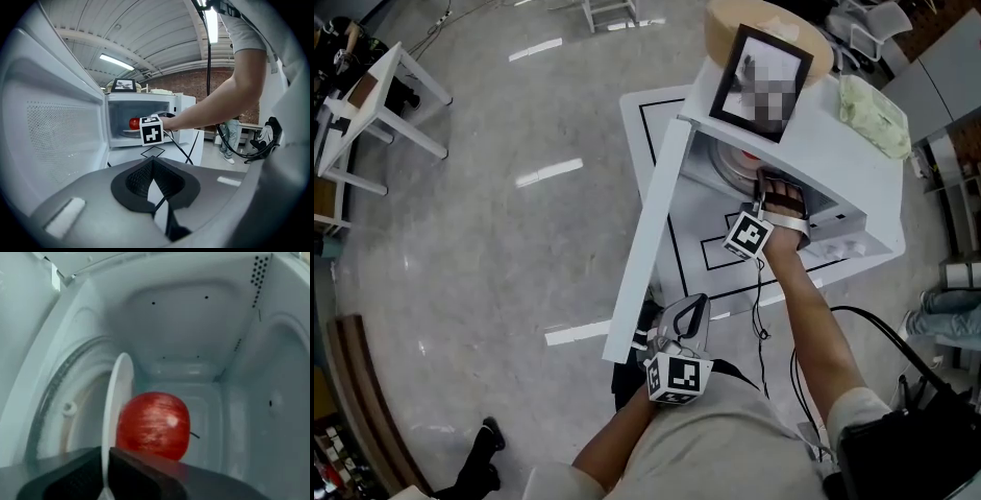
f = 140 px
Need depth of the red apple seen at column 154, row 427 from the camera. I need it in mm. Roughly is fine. 126 mm
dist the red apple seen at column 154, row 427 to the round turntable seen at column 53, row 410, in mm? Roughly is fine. 86 mm
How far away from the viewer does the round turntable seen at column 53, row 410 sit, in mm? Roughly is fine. 80 mm
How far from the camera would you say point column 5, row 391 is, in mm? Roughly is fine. 72 mm
